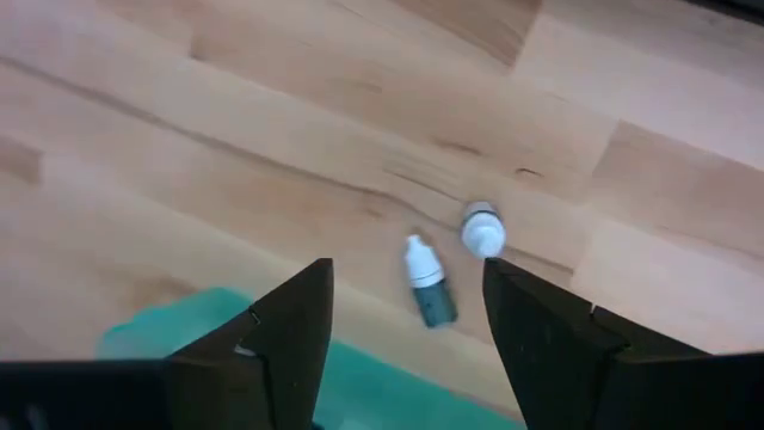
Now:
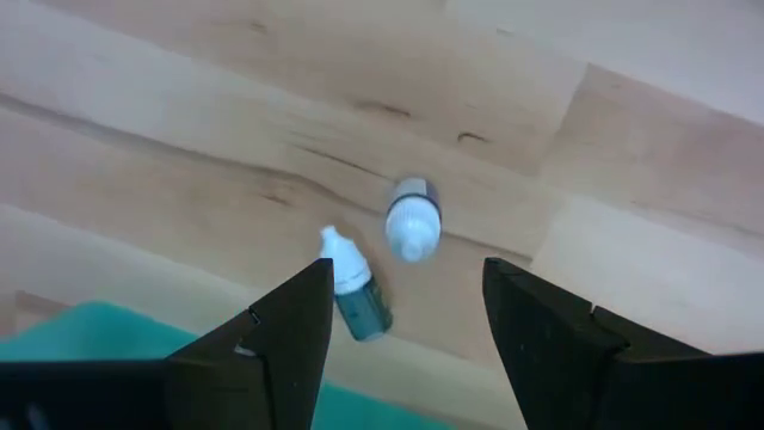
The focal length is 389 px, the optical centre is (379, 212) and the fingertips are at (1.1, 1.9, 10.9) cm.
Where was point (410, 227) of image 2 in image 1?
[480, 237]
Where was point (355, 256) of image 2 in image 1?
[432, 259]
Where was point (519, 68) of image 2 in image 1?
[566, 122]
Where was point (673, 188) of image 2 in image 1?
[689, 217]
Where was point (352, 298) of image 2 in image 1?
[428, 291]
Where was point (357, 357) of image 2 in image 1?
[423, 343]
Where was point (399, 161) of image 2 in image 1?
[470, 188]
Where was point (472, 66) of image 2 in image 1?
[529, 119]
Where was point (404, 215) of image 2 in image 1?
[476, 228]
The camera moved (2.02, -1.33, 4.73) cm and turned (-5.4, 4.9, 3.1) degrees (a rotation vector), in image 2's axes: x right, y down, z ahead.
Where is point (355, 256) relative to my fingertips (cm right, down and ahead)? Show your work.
In image 1: (432, 259)
Lens distortion: small
Without the rotation = (432, 259) rotated by (5.4, -4.9, -3.1) degrees = (400, 220)
Disparity in x = 400 - 355 = 45 px
Pixels from centre = 400 - 379 = 21 px
Depth = (focal length * move right - pixels from centre * move ahead) / disparity = (389 * 2.02 - 21 * 4.73) / 45 = (785.78 - 99.33) / 45 = 686.45 / 45 = 15.3 cm
Right of the camera = (x - centre x) * depth / focal length = (355 - 379) * 15.3 / 389 = -0.9 cm
Down from the camera = (y - centre y) * depth / focal length = (256 - 212) * 15.3 / 389 = 1.7 cm
From the fingertips = (right, down, depth) - fingertips = (-0.9, 1.7, 15.3) - (1.1, 1.9, 10.9) = (-2.0, -0.2, 4.4) cm
Would closing now pinch that exact spot? no
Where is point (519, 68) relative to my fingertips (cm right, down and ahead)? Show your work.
In image 1: (566, 122)
Lens distortion: small
Without the rotation = (566, 122) rotated by (5.4, -4.9, -3.1) degrees = (525, 77)
Disparity in y = 77 - 68 = 9 px, too small to triangulate
Depth by eye: about 13.6 cm
Right of the camera = (x - centre x) * depth / focal length = (519 - 379) * 13.6 / 389 = 4.9 cm
Down from the camera = (y - centre y) * depth / focal length = (68 - 212) * 13.6 / 389 = -5.0 cm
From the fingertips = (right, down, depth) - fingertips = (4.9, -5.0, 13.6) - (1.1, 1.9, 10.9) = (3.8, -6.9, 2.7) cm
Would closing now pinch that exact spot? no
